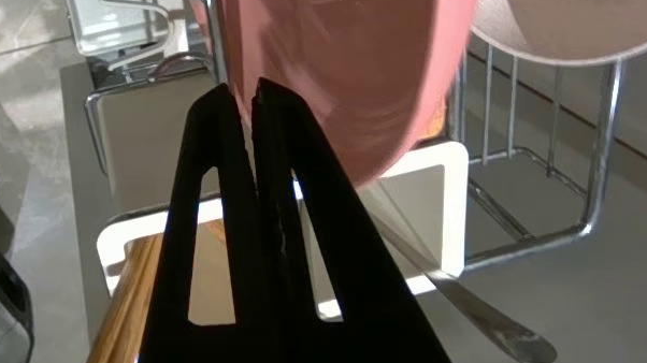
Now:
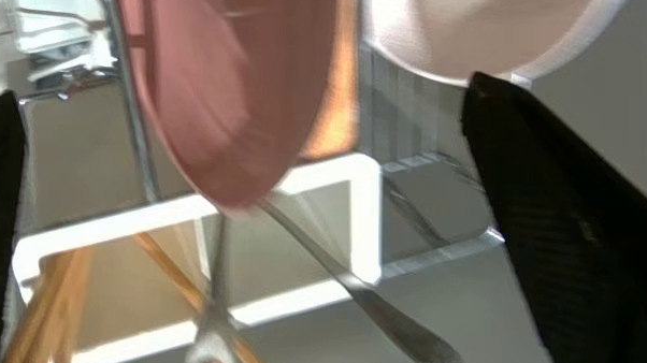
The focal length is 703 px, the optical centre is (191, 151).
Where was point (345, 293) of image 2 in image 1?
[431, 285]
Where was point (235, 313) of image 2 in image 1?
[320, 304]
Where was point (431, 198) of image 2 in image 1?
[511, 192]
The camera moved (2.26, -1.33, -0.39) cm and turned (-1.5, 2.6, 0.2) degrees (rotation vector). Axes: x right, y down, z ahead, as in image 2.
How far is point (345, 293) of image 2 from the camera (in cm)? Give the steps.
Match in image 1: (431, 285)
Lens distortion: small
Without the rotation = (431, 285) rotated by (1.5, -2.6, -0.2) degrees = (395, 263)
Parallax in x = 395 - 345 = 50 px
Pixels from centre = 395 - 191 = 204 px
Depth = (focal length * move right - pixels from centre * move ahead) / parallax = (703 * 2.26 - 204 * (-0.39)) / 50 = (1588.78 - (-79.56)) / 50 = 1668.34 / 50 = 33.4 cm
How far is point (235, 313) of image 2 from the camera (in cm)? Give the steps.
Match in image 1: (320, 304)
Lens distortion: small
Without the rotation = (320, 304) rotated by (1.5, -2.6, -0.2) degrees = (287, 283)
Parallax in x = 287 - 235 = 52 px
Pixels from centre = 287 - 191 = 96 px
Depth = (focal length * move right - pixels from centre * move ahead) / parallax = (703 * 2.26 - 96 * (-0.39)) / 52 = (1588.78 - (-37.44)) / 52 = 1626.22 / 52 = 31.3 cm
